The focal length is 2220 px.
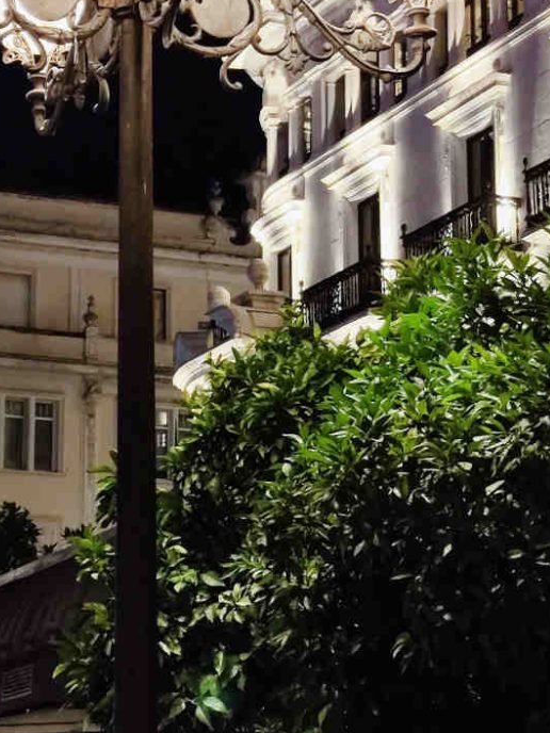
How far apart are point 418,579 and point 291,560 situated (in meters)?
1.17

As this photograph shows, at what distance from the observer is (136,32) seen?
8828 mm

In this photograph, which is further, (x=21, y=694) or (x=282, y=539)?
(x=21, y=694)

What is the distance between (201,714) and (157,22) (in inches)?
240

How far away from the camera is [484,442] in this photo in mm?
11488

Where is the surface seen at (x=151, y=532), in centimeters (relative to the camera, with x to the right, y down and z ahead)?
(-45, 60, 817)

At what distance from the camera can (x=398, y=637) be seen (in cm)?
1208

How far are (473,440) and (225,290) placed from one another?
37.6 metres

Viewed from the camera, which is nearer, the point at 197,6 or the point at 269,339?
the point at 197,6

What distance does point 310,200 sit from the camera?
39.8 metres

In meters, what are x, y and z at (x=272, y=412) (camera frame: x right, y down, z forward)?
(-0.02, 0.31, 14.74)

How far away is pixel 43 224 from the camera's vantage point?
5186 cm

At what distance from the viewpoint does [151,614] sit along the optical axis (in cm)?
810

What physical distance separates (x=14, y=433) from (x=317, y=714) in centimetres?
3825

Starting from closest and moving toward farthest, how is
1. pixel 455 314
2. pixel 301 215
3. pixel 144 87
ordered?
pixel 144 87 < pixel 455 314 < pixel 301 215

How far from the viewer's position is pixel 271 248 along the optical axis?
1649 inches

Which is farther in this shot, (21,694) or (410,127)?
(410,127)

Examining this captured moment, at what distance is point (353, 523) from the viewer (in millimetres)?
12083

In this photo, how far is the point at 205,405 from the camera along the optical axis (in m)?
15.2

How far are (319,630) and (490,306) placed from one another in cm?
211

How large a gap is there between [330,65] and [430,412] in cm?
2769

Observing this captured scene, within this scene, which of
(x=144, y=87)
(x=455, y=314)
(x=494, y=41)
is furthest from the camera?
(x=494, y=41)

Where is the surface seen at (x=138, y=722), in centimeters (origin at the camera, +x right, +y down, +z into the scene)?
(-49, 127, 801)
